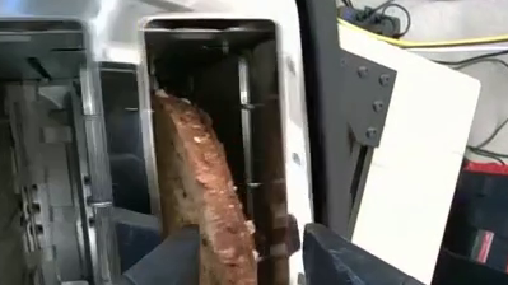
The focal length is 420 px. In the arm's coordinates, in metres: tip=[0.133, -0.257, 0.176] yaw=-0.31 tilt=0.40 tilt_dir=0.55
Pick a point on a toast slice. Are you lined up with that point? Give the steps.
Toast slice: pixel (214, 255)
Spot straight below the gripper: (259, 246)
Offset right in the image: about -0.013 m
Offset up in the image: about -0.001 m
Image right, in the arm's axes = (cos(yaw), sin(yaw)) = (cos(-0.31), sin(-0.31)) = (0.952, -0.305)
Image up, in the arm's axes = (-sin(yaw), cos(yaw)) = (0.305, 0.952)
Move = offset right * image right + offset up * image up = -0.013 * (0.952, -0.305) + (-0.001) * (0.305, 0.952) = (-0.013, 0.003) m
Goal = tip + move = (0.133, -0.257) + (-0.013, 0.003) = (0.120, -0.254) m
Distance to move = sqrt((-0.013)^2 + 0.003^2) = 0.013 m
Lined up (within 0.02 m)? 0.013 < 0.02, so yes
